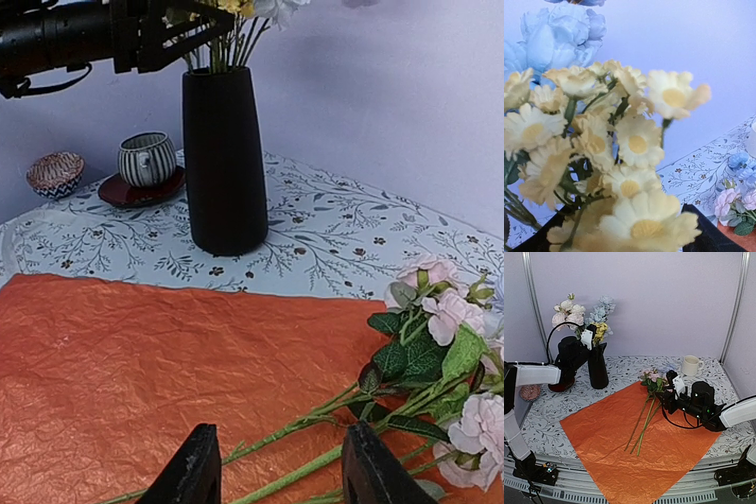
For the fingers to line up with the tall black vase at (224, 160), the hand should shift 5 centimeters to the left.
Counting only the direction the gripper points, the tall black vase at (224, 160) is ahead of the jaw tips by 31 centimeters.
